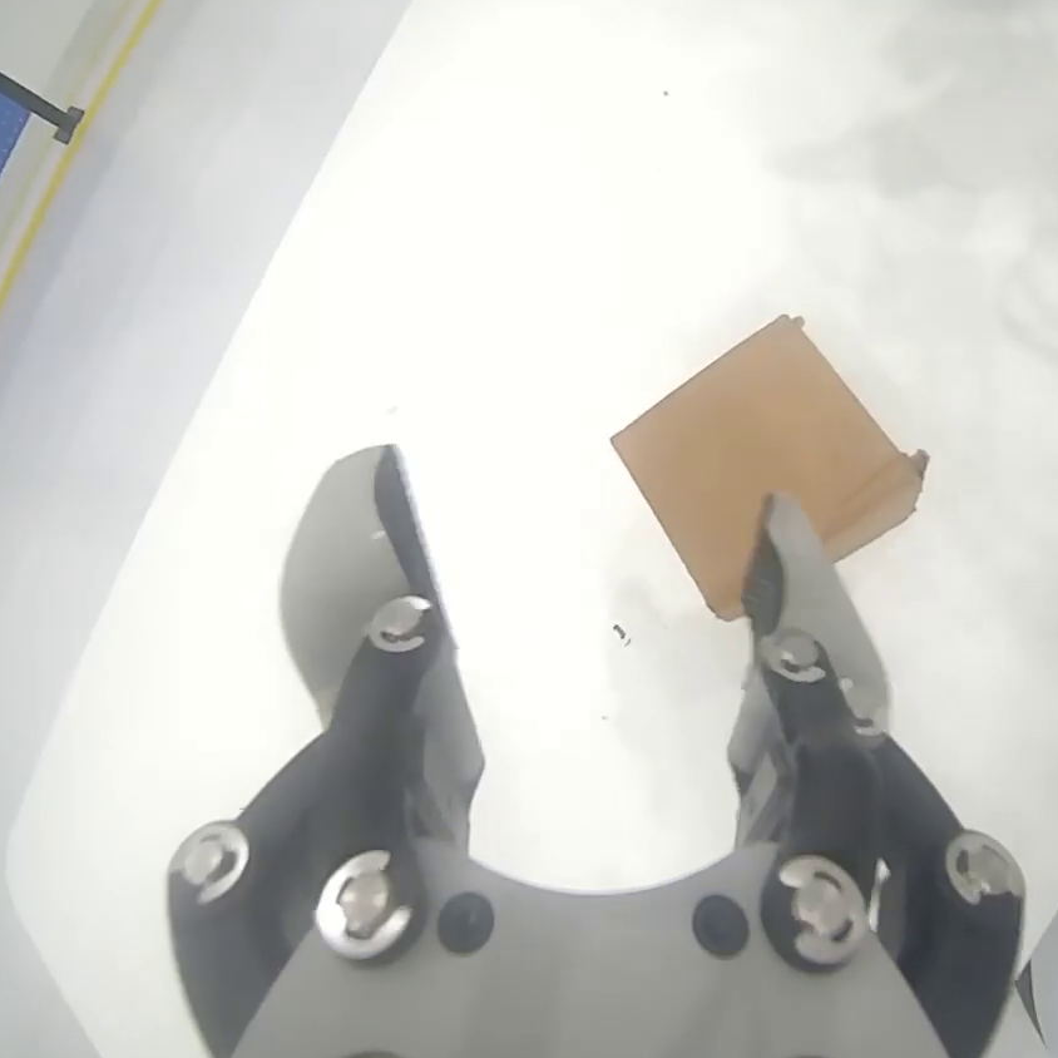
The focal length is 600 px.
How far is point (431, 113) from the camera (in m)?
0.423
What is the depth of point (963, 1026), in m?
0.060
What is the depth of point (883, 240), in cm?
28.9
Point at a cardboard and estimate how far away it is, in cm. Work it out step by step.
Position in the image: (767, 419)
Edge pixels: (667, 534), (862, 404)
Span in the image = √((862 − 667)² + (534 − 404)²) = 234 px
Physical span ≈ 8.1 cm
Distance from the camera = focal length × physical span / span in the image = 600 × 8.1 / 234 = 20.8 cm
